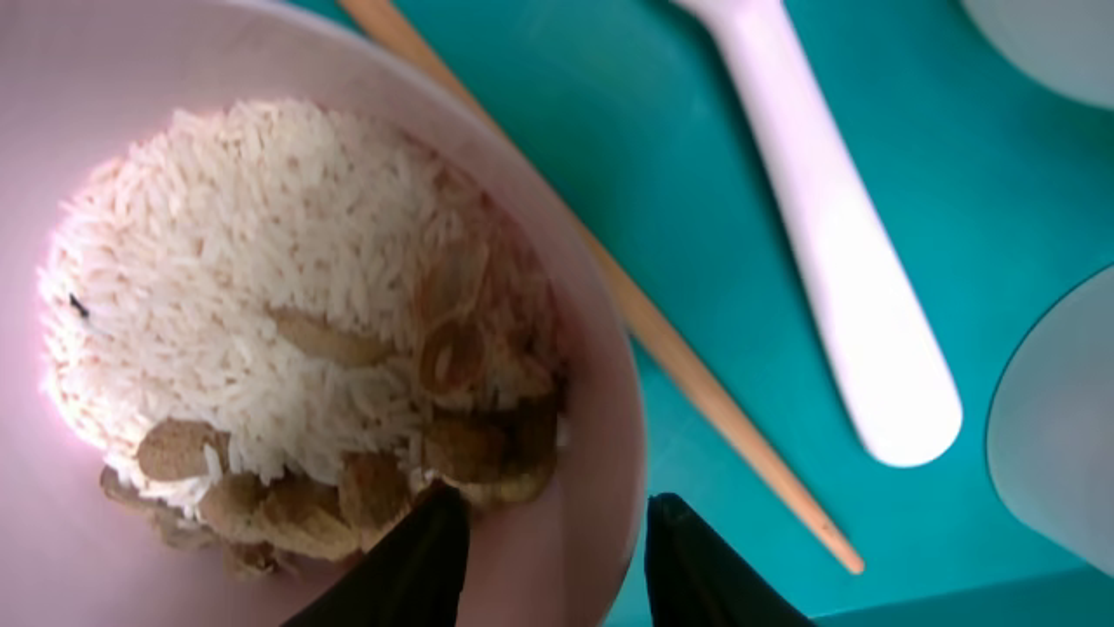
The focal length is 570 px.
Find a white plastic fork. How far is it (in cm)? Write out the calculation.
Position in the image: (888, 363)
Edge pixels: (789, 236), (871, 202)
Apparent size = sqrt((871 - 789)**2 + (236 - 202)**2) = 89 px
Real size ~ 1.7 cm
Depth = focal length * real size / apparent size = 570 * 1.7 / 89 = 10.9 cm
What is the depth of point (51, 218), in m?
0.091
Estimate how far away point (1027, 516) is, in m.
0.129
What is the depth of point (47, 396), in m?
0.103
